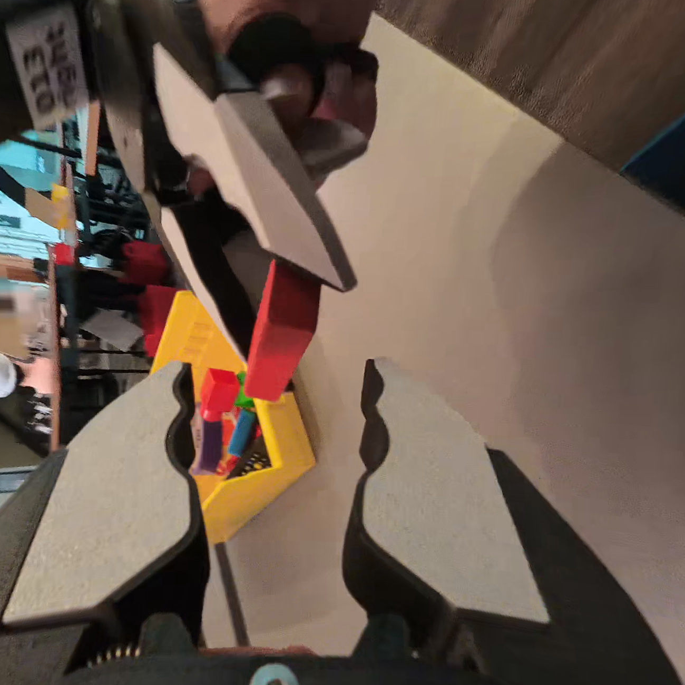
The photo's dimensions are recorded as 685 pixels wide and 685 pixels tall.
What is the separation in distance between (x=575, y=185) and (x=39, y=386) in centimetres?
251.1

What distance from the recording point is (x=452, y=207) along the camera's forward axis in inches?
11.58

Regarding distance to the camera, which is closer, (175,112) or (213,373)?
(175,112)

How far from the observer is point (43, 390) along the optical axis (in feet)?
6.679

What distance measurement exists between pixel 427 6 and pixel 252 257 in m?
1.416

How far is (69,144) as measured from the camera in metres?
4.116

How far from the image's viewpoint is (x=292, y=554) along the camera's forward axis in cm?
41.4

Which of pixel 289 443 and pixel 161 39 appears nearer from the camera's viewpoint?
pixel 161 39

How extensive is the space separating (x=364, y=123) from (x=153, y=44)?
4.01 inches

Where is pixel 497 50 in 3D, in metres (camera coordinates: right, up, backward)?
(0.333, 0.644, -1.126)

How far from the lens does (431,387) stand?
0.294 m

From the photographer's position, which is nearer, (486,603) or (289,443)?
(486,603)

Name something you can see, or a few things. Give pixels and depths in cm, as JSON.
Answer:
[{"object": "yellow bin", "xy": [265, 482], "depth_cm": 36.9}]

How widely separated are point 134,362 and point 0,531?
4.766 meters

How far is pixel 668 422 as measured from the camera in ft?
0.644

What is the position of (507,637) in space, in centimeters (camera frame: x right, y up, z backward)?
(2.2, -4.1, -5.7)

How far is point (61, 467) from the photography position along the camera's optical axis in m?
0.075

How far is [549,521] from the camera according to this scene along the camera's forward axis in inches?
3.03
